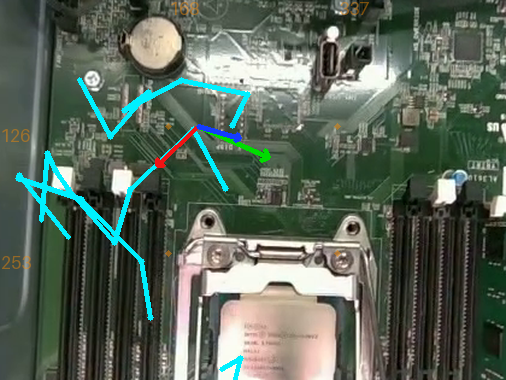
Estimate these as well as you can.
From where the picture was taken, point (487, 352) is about 17.0 cm away.
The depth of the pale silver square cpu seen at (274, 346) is 17.3 cm.
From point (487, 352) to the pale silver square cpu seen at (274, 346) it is 7.8 cm.
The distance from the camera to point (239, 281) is 17.7 cm.
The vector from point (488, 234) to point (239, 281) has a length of 9.5 cm.
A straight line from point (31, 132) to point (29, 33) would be 3.5 cm long.
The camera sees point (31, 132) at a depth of 17.8 cm.
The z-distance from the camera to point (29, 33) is 17.4 cm.
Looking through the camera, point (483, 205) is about 17.8 cm away.
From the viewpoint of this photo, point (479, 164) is 19.0 cm away.
